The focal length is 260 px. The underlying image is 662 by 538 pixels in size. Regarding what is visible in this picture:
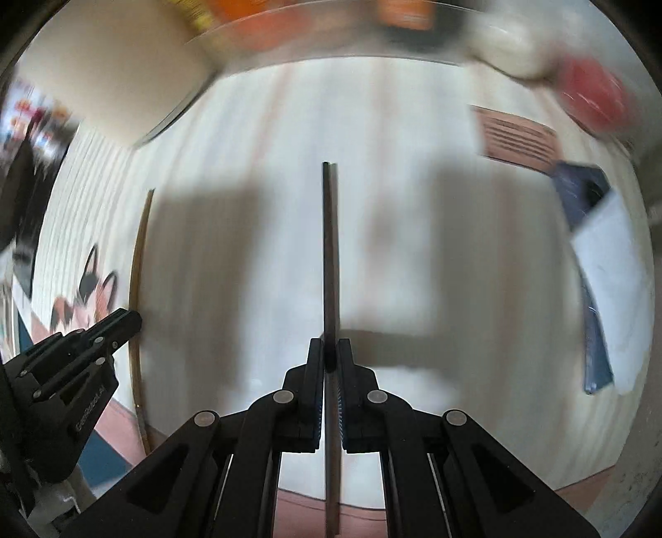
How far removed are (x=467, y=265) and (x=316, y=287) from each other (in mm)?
93

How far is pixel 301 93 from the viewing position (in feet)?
0.584

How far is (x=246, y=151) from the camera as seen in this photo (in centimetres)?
18.0

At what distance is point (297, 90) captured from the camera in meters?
0.180

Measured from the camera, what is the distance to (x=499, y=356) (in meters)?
0.129

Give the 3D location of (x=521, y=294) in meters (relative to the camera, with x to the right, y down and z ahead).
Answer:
(0.121, 0.007, 0.131)

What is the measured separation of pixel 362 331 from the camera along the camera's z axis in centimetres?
14.7

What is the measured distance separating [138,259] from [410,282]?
0.760 ft

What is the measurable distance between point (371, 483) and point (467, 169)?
0.736ft

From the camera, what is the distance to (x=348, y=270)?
0.503ft

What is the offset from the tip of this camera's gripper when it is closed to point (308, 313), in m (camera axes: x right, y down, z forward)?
(-0.015, -0.018, 0.026)

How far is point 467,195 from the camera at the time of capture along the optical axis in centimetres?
14.4

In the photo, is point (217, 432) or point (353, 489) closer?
point (217, 432)

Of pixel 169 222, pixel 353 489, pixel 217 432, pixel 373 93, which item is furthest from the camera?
pixel 169 222

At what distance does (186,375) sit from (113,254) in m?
0.165

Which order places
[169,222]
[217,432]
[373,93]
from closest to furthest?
[217,432] → [373,93] → [169,222]

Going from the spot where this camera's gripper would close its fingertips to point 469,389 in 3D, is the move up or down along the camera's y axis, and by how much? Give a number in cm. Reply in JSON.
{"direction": "down", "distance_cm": 2.8}

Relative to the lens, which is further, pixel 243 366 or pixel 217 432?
pixel 243 366

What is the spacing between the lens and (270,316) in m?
0.159

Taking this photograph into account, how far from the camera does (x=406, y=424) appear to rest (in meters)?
0.063

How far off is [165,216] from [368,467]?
25.6 centimetres

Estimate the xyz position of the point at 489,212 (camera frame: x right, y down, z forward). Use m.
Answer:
(0.104, -0.046, 0.140)

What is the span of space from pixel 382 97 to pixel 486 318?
0.593ft

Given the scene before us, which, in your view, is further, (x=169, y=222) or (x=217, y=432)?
(x=169, y=222)

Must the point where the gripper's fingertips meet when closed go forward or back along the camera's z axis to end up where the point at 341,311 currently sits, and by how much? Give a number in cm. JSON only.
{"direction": "forward", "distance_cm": 2.2}

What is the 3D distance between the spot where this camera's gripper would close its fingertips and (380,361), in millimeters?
32

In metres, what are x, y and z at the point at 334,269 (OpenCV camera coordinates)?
(0.002, -0.008, 0.152)
